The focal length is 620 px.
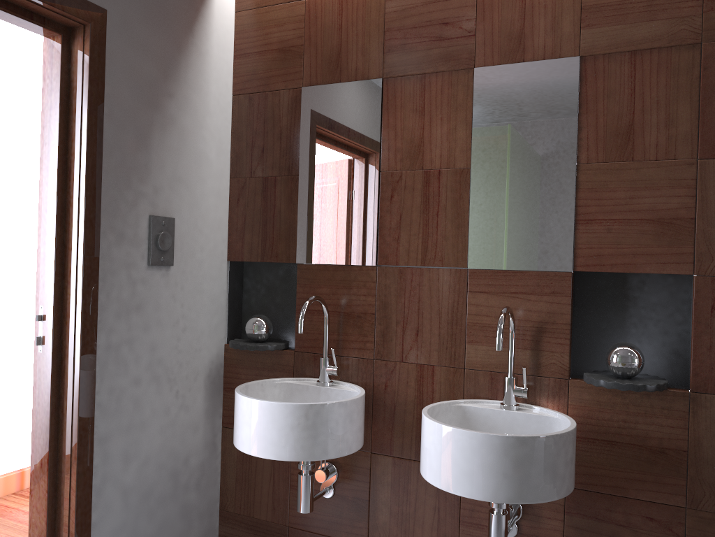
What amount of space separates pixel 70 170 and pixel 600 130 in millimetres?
1544

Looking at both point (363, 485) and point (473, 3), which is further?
point (363, 485)

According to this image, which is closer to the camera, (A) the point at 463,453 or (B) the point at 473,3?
(A) the point at 463,453

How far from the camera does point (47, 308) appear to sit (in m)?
1.79

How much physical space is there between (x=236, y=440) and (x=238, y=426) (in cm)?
5

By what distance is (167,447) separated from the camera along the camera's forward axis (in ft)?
6.93

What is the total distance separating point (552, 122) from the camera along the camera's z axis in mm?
1855

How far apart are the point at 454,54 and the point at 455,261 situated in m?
0.66

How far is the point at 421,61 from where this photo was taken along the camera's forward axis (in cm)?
204

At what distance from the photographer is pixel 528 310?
1.88 metres

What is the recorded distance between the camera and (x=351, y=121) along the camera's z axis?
2145 mm

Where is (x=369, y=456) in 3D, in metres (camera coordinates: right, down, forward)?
(0.04, 0.64, 2.11)

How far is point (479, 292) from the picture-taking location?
195 centimetres

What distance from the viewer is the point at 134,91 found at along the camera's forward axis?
6.34 ft

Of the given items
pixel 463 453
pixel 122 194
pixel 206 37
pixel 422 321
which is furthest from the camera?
pixel 206 37

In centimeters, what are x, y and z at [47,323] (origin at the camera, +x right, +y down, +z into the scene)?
(-90, 16, 179)

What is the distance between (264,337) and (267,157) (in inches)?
26.1

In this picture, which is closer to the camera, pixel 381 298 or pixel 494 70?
pixel 494 70

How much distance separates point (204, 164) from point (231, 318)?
60 cm

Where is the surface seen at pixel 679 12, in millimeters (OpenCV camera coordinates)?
(892, -710, 1717)

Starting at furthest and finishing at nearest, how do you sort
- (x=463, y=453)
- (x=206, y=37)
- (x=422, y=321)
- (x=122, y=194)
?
(x=206, y=37) → (x=422, y=321) → (x=122, y=194) → (x=463, y=453)

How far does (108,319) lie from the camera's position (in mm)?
1869

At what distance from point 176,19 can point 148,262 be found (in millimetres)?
825
